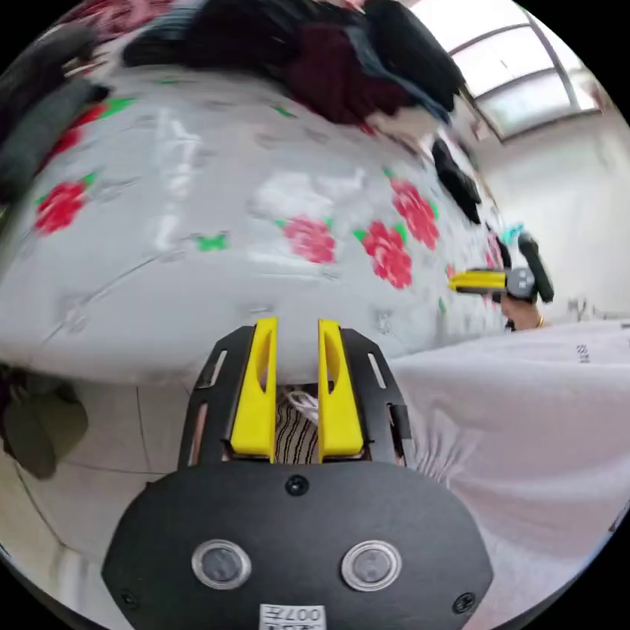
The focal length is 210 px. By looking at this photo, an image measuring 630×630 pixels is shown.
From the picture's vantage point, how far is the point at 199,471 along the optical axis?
4.4cm

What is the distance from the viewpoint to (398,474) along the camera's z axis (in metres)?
0.048

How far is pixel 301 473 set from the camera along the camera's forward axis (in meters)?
0.048

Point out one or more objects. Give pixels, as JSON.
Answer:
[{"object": "black garment", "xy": [458, 178]}]

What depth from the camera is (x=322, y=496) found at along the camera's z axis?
0.140 ft
